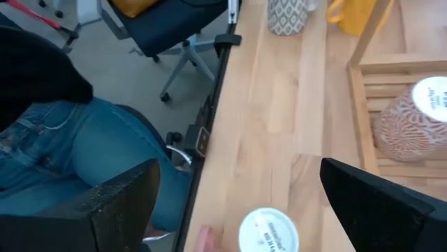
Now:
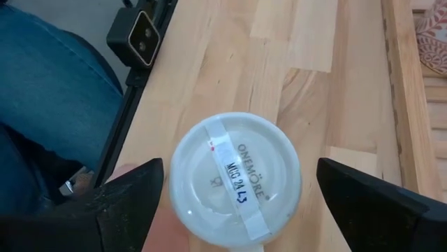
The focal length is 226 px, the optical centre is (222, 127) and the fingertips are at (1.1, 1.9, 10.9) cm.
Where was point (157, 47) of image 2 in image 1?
[208, 141]
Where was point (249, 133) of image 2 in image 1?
[274, 219]
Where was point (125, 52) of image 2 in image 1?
[193, 152]
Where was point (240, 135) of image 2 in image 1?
[270, 219]
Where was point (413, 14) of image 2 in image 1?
[369, 115]
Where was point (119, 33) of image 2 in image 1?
[191, 143]
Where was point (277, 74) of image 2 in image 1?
[287, 158]
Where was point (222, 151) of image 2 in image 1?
[262, 226]
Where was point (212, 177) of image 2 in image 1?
[258, 239]
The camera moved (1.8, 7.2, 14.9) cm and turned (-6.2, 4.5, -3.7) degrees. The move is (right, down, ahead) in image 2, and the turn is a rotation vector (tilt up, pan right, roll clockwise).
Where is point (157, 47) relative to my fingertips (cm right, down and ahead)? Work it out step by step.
Match in image 1: (208, 141)
Lens distortion: small
Without the rotation = (208, 141) rotated by (6.2, -4.5, 3.7) degrees = (190, 115)
Shift in y = 115 - 47 = 68 px
Pixels from centre = 115 - 127 = -12 px
Depth = (focal length * move down - pixels from centre * move ahead) / shift = (226 * 7.2 - (-12) * 14.9) / 68 = (1627.2 - (-178.8)) / 68 = 1806 / 68 = 26.6 cm
Right of the camera = (x - centre x) * depth / focal length = (157 - 222) * 26.6 / 226 = -7.7 cm
Down from the camera = (y - centre y) * depth / focal length = (47 - 127) * 26.6 / 226 = -9.4 cm
Offset = (right, down, depth) - fingertips = (-7.7, -9.4, 26.6) - (1.1, 1.9, 10.9) = (-8.8, -11.3, 15.7) cm
Would the fingertips close on that exact spot? no
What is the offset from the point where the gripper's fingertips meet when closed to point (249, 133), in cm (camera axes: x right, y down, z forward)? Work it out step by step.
Match in image 1: (274, 219)
Lens distortion: small
Without the rotation = (274, 219) rotated by (6.2, -4.5, 3.7) degrees = (249, 193)
Shift in y = 193 - 133 = 60 px
Pixels from centre = 193 - 127 = 66 px
Depth = (focal length * move down - pixels from centre * move ahead) / shift = (226 * 7.2 - 66 * 14.9) / 60 = (1627.2 - 983.4) / 60 = 643.8 / 60 = 10.7 cm
Right of the camera = (x - centre x) * depth / focal length = (249 - 222) * 10.7 / 226 = 1.3 cm
Down from the camera = (y - centre y) * depth / focal length = (133 - 127) * 10.7 / 226 = 0.3 cm
Offset = (right, down, depth) - fingertips = (1.3, 0.3, 10.7) - (1.1, 1.9, 10.9) = (0.2, -1.6, -0.2) cm
Would the fingertips close on that exact spot? maybe
